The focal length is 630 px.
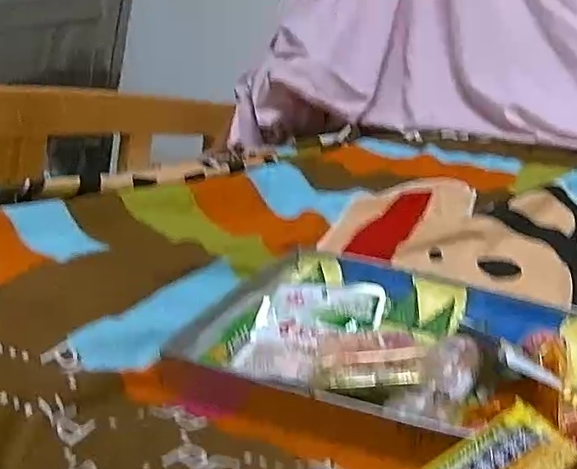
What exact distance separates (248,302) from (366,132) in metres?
0.548

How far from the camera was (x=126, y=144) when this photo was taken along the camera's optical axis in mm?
837

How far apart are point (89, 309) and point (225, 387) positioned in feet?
0.394

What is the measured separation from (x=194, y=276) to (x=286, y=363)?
123 mm

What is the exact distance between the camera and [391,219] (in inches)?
27.00

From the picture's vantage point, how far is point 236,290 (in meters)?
0.527

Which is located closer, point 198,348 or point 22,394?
point 22,394

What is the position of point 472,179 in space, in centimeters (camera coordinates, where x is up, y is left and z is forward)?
(7.0, -21.8, 74.4)

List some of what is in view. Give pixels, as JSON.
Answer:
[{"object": "shallow clear tray", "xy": [288, 400]}]

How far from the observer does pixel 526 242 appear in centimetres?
64.5

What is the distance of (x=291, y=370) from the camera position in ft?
1.456

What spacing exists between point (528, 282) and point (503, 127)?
1.019 ft

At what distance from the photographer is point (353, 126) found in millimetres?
1002

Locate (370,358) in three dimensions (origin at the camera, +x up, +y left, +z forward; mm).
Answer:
(-78, -51, 395)

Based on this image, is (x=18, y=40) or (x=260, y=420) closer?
(x=260, y=420)

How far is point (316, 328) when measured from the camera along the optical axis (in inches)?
19.60

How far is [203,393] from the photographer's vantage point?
0.410 metres

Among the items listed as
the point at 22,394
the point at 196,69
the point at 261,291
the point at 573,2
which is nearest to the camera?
the point at 22,394
